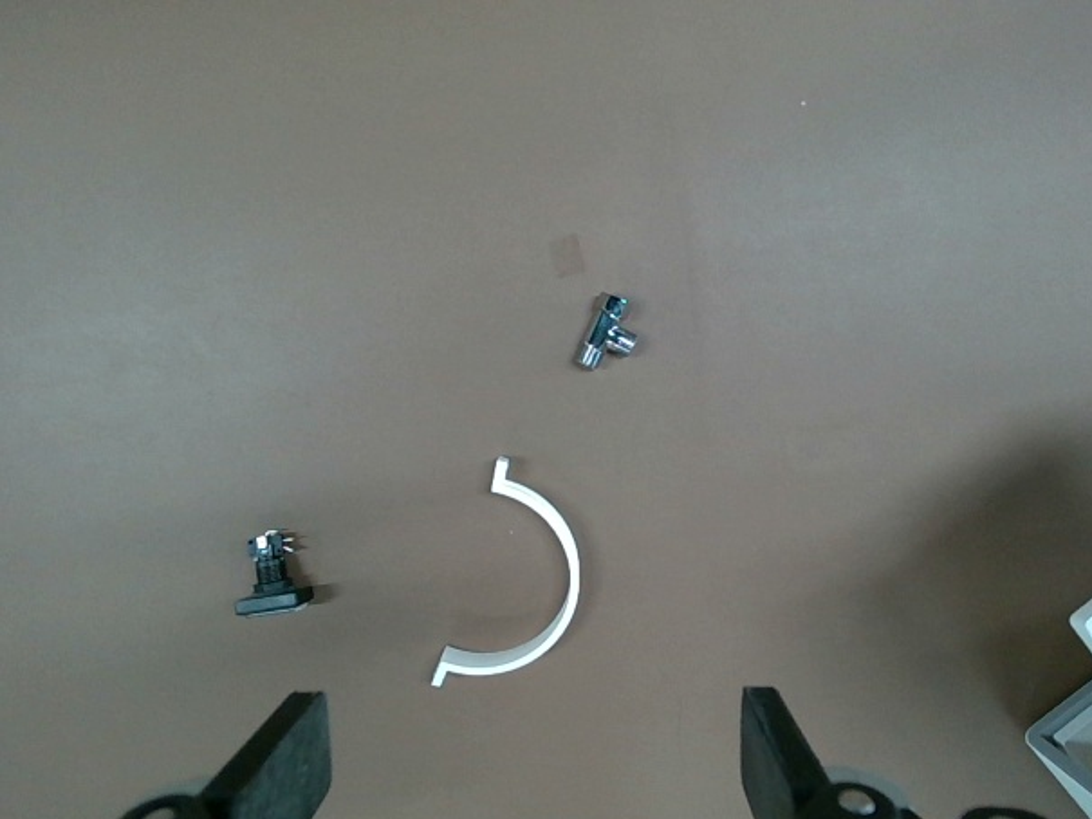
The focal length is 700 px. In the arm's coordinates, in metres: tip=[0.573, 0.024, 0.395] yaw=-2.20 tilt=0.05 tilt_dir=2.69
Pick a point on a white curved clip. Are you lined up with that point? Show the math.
White curved clip: pixel (462, 662)
Spot straight below the gripper: (566, 451)
Offset right in the picture: about -0.088 m
Offset up in the picture: about -0.170 m
Picture right, in the arm's axes = (cos(yaw), sin(yaw)) = (cos(-2.20), sin(-2.20)) = (-0.589, -0.808)
Picture up, in the arm's axes = (-sin(yaw), cos(yaw)) = (0.808, -0.589)
Move = offset right * picture right + offset up * picture up = -0.088 * (-0.589, -0.808) + (-0.170) * (0.808, -0.589) = (-0.086, 0.171) m
Goal = tip + move = (0.573, 0.024) + (-0.086, 0.171) = (0.487, 0.195) m
Distance to move = sqrt((-0.086)^2 + 0.171^2) = 0.191 m
Lined up (within 0.02 m)? 0.191 >= 0.02, so no
